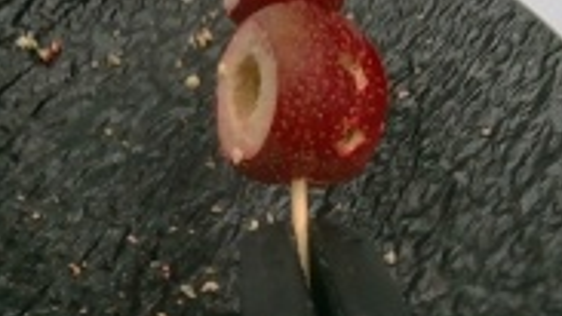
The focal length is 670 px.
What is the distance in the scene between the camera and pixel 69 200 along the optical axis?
17.2cm

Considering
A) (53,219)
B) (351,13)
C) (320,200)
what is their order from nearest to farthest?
(53,219), (320,200), (351,13)

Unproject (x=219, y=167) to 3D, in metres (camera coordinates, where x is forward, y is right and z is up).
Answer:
(0.193, -0.018, -0.003)

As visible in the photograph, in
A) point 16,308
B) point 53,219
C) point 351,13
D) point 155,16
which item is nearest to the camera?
point 16,308

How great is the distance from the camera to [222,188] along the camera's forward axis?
0.618ft

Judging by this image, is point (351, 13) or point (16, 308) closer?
point (16, 308)

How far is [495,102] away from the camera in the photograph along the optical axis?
223 mm

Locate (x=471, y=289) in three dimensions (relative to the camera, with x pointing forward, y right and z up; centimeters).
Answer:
(18.1, 5.1, -3.6)

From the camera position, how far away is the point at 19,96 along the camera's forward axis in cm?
18.5

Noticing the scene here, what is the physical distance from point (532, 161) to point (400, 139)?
1.58 inches

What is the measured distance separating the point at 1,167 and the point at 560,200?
15.8 cm

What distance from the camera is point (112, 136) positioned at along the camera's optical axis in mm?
189

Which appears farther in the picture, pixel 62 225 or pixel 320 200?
pixel 320 200

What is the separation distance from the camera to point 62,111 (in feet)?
0.618

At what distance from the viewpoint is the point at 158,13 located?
0.718 feet

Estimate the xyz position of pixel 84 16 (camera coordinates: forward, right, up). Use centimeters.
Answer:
(20.8, -6.1, 4.3)

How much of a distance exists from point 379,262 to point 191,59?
13.5 cm

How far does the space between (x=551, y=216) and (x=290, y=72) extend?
132 millimetres

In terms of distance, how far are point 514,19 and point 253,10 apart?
148 millimetres

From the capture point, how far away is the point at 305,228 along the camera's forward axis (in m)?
0.106

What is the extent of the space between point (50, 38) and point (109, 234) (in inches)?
2.68

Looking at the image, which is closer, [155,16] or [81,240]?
[81,240]

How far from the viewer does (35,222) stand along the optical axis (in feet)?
0.539
